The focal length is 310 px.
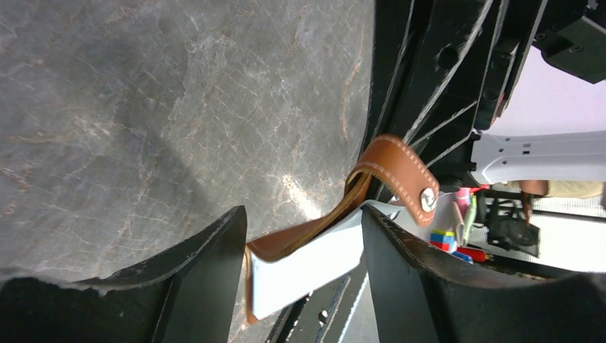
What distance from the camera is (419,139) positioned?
153mm

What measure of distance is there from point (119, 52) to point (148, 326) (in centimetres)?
22.5

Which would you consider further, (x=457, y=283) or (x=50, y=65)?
(x=50, y=65)

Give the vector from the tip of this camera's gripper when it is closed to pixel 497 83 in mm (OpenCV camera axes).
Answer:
(95, -62, 1)

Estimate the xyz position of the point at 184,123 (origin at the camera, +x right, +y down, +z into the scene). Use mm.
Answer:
(-105, -41, 260)

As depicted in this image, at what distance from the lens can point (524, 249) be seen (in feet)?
11.13

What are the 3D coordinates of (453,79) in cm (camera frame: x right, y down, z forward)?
(7.4, -4.8, 15.7)

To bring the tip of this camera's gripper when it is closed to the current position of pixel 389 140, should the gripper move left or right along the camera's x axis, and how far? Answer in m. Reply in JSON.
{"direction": "right", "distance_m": 0.035}

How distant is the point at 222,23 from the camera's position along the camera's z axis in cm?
28.2

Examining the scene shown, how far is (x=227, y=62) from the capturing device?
0.945ft

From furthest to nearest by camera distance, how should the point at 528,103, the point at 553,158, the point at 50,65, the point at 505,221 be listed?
1. the point at 505,221
2. the point at 528,103
3. the point at 553,158
4. the point at 50,65

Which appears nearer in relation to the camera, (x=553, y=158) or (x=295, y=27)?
(x=295, y=27)

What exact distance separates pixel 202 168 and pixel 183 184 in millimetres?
22

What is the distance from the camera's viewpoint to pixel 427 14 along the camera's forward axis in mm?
131

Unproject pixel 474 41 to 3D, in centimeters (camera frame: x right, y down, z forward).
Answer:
(7.4, -5.9, 13.7)

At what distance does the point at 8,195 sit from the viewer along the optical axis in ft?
0.59

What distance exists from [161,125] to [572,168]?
457mm

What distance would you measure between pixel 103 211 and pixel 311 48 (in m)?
0.28

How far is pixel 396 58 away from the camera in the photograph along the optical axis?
0.455 ft

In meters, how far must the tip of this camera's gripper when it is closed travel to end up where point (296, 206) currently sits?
0.23

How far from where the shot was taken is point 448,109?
16.0cm

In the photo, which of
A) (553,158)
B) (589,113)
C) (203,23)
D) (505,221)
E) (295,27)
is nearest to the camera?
(203,23)

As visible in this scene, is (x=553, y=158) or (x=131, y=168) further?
(x=553, y=158)

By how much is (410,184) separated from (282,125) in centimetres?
24.3

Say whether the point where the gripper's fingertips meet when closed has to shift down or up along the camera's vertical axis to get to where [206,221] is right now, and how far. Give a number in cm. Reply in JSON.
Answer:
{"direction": "down", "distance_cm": 2.6}

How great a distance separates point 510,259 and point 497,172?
388.6 centimetres

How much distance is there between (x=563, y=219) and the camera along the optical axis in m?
3.38
